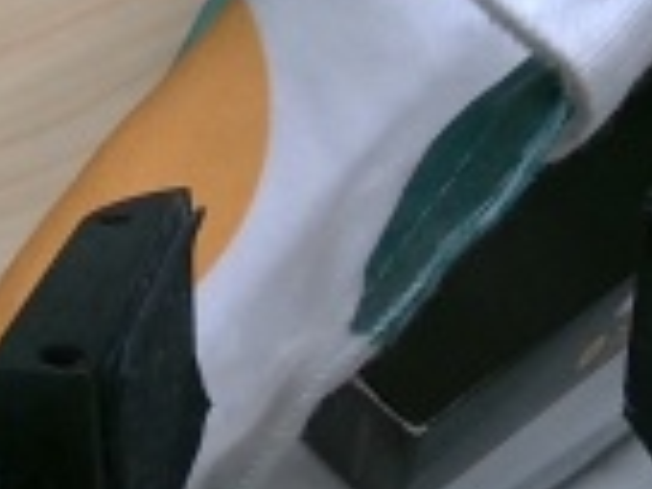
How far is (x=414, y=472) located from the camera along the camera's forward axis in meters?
0.21

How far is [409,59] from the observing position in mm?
187

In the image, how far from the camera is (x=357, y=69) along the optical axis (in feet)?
0.62

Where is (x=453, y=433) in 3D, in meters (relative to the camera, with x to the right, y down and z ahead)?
(0.025, 0.038, 0.207)

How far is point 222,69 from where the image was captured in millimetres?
195

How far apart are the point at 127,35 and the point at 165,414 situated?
0.840ft

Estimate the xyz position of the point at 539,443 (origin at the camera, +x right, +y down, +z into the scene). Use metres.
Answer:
(0.051, 0.047, 0.246)

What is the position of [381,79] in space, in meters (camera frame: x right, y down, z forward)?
(0.010, -0.029, 0.187)

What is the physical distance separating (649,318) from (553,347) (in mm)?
109

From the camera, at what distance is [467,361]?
20.0 centimetres

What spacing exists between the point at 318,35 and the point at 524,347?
2.81 inches

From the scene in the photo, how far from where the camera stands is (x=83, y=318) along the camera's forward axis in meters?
0.08

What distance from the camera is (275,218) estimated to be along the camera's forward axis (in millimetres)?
176

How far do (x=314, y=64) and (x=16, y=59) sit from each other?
0.17 m

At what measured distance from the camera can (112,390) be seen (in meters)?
0.08

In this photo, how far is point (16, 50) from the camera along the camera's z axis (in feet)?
1.08
